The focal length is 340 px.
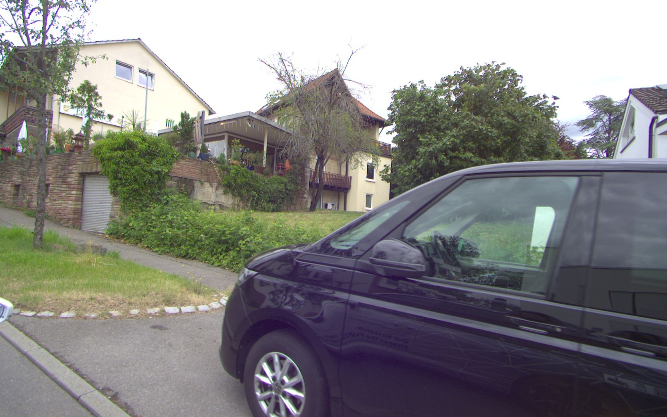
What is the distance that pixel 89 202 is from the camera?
1223 cm

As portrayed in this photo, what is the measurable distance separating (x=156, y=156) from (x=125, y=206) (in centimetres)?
178

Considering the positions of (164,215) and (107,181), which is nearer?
(164,215)

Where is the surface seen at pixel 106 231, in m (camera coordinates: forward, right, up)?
(9.63, -6.41, -0.37)

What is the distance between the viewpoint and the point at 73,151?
42.7ft

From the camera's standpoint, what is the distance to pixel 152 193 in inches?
432

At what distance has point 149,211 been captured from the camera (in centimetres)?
1090

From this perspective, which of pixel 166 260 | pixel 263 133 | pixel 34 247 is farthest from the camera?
pixel 263 133

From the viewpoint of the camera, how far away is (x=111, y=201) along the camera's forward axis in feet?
37.9

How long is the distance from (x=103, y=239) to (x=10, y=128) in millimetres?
19665

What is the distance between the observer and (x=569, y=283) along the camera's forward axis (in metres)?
1.52

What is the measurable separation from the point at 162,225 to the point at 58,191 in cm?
824

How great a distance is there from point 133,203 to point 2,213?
708 cm

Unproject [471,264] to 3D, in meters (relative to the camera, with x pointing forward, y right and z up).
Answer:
(3.21, 1.28, -0.42)

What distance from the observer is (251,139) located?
18.5 m

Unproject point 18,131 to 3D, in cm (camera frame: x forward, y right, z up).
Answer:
(2123, -1960, 515)

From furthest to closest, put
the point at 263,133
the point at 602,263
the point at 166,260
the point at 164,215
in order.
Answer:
the point at 263,133
the point at 164,215
the point at 166,260
the point at 602,263

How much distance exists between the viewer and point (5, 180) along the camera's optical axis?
16037 millimetres

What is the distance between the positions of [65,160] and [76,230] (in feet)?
11.5

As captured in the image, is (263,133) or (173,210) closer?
(173,210)

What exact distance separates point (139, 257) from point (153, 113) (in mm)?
21034

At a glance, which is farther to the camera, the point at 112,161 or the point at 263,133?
the point at 263,133

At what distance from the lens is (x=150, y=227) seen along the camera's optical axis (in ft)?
33.5
